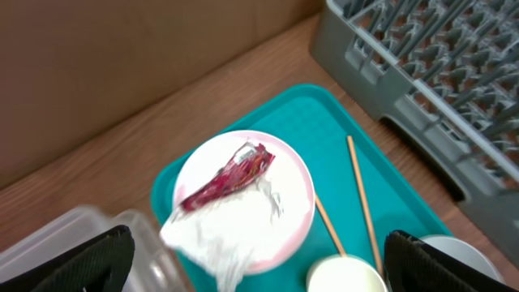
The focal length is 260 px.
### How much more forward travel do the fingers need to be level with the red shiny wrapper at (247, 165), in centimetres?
Something like 23.3 centimetres.

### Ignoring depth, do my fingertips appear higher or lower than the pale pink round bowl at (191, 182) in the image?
In the image, the fingertips appear lower than the pale pink round bowl at (191, 182).

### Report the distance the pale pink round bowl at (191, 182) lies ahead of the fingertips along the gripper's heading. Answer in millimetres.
Around 229 millimetres to go.

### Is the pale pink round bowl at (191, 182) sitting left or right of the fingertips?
Left, judging by the image.

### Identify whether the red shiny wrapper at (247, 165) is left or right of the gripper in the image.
Pretty sure it's left.

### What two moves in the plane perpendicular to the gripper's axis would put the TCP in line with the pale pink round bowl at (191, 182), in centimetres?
Move 9.3 centimetres left and 13.0 centimetres down.

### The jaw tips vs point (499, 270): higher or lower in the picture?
The jaw tips are higher in the picture.

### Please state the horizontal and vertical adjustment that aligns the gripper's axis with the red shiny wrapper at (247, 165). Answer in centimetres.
Shift 1.6 centimetres left and 10.5 centimetres down.

